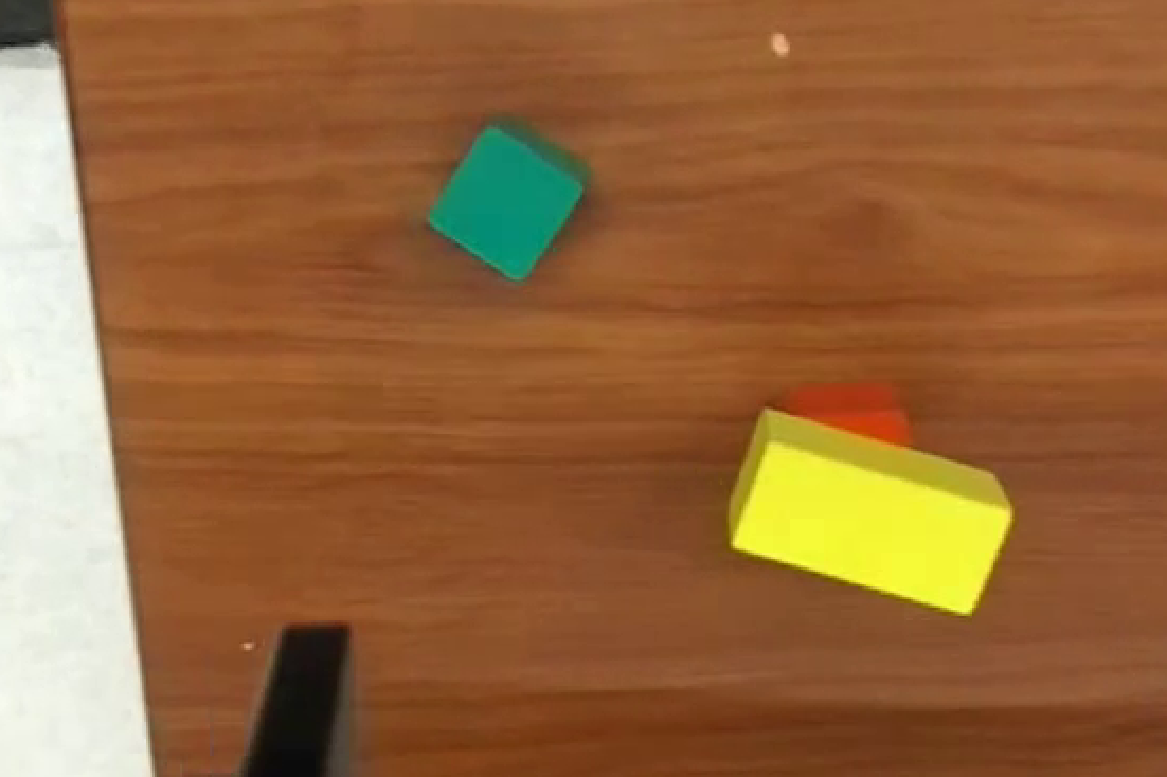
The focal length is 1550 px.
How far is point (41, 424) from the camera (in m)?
1.344
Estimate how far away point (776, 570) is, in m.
0.449
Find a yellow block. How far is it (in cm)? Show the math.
Pixel: (863, 509)
Endpoints: (740, 475), (1001, 550)
Apparent size = √((1001 − 740)² + (550 − 475)²) = 272 px
Real size ≈ 6.4 cm
Depth = focal length × real size / apparent size = 1550 × 6.4 / 272 = 36.5 cm
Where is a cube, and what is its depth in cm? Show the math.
Pixel: (513, 191)
Endpoints: (472, 253), (547, 142)
Apparent size = √((547 − 472)² + (253 − 142)²) = 134 px
Real size ≈ 3.4 cm
Depth = focal length × real size / apparent size = 1550 × 3.4 / 134 = 39.3 cm
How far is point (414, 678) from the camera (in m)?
0.479
